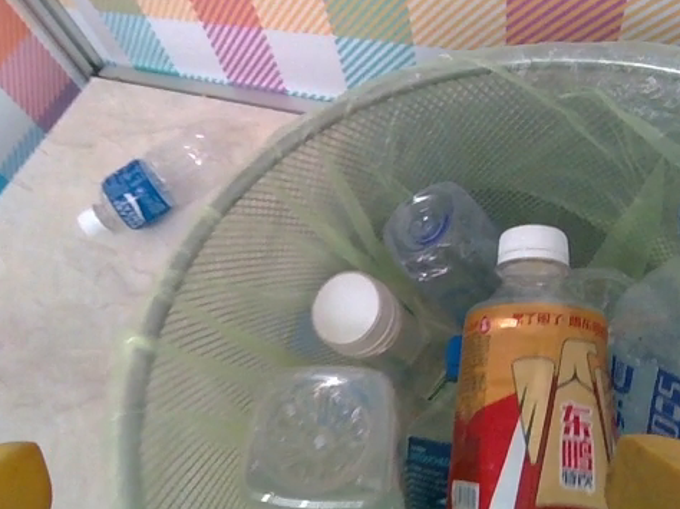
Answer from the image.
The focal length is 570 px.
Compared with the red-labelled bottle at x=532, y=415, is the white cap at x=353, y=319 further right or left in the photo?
left
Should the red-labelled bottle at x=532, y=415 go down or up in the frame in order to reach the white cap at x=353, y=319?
up
